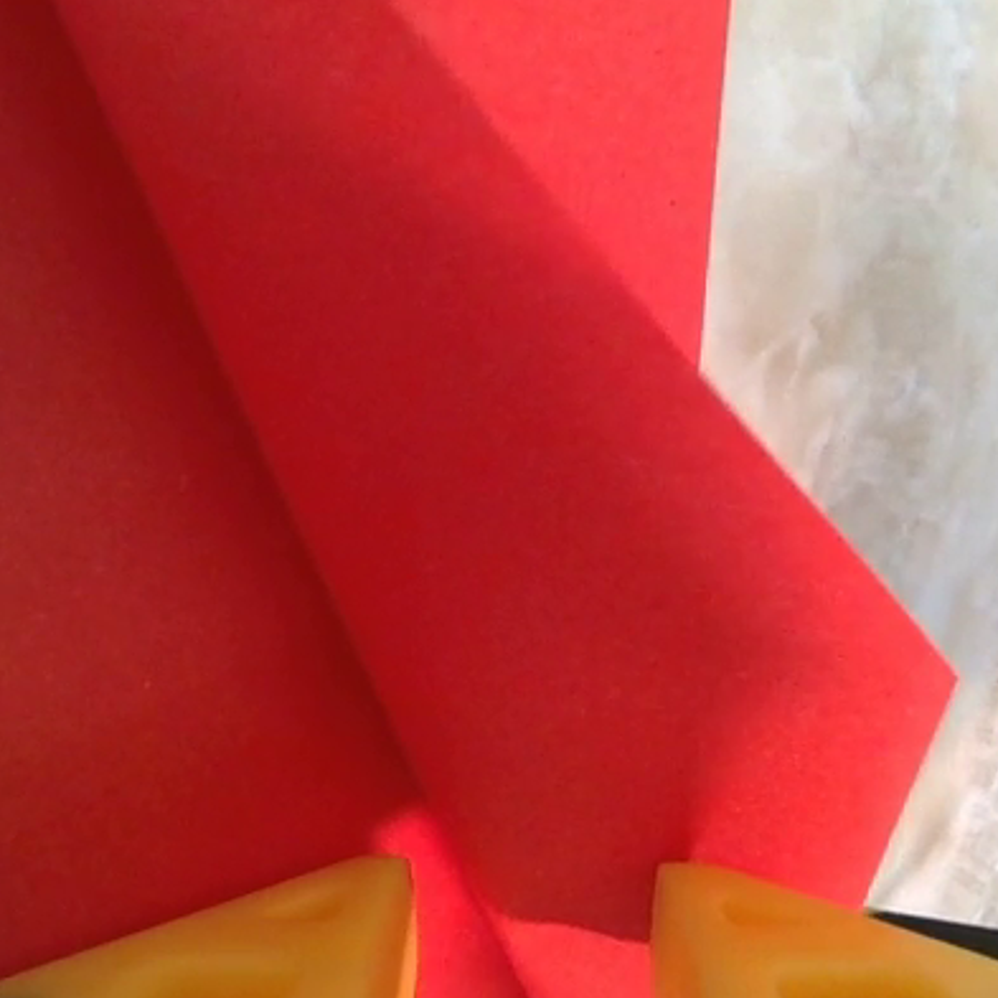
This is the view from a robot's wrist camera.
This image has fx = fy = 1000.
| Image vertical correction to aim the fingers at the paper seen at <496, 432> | Up |
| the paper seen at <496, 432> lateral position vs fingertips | Left by 0.3 cm |
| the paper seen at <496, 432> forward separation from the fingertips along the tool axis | 1.0 cm |
